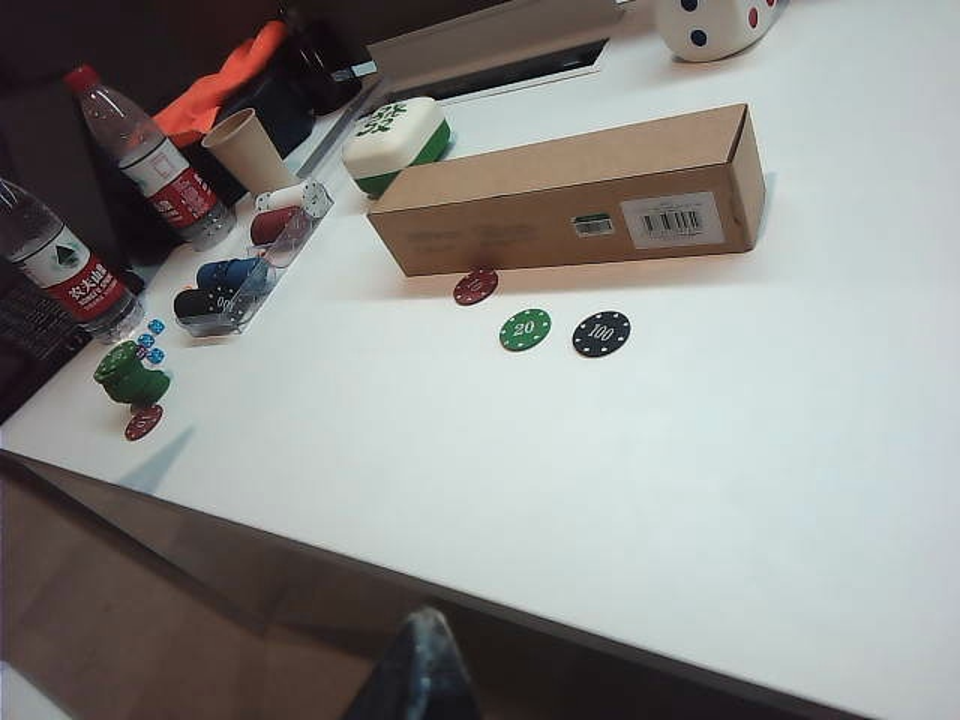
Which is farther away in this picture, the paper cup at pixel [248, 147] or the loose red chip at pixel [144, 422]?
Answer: paper cup
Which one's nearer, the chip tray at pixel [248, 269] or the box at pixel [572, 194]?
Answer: box
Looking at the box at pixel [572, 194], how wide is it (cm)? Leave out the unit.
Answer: 9.1
